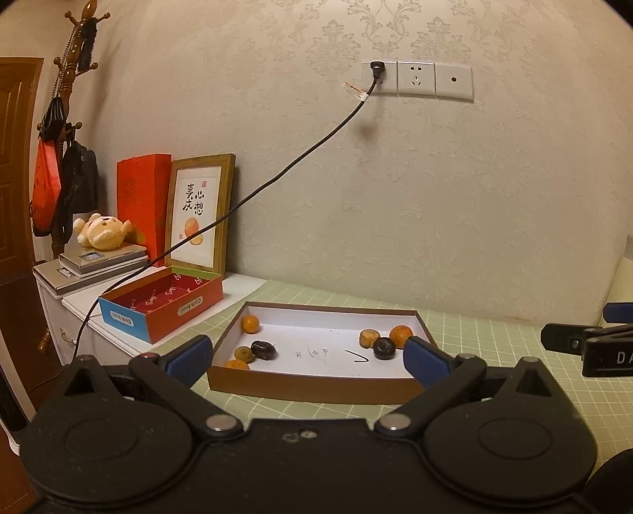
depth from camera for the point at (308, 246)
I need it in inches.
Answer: 30 inches.
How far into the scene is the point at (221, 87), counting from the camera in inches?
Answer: 29 inches.
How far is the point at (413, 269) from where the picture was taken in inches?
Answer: 26 inches.
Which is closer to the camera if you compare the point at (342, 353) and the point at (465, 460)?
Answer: The point at (465, 460).
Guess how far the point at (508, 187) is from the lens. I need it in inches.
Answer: 21 inches.
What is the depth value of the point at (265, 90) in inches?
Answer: 27 inches.
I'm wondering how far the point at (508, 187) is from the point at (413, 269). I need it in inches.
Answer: 12 inches.
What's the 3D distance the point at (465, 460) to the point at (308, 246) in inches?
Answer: 29 inches.
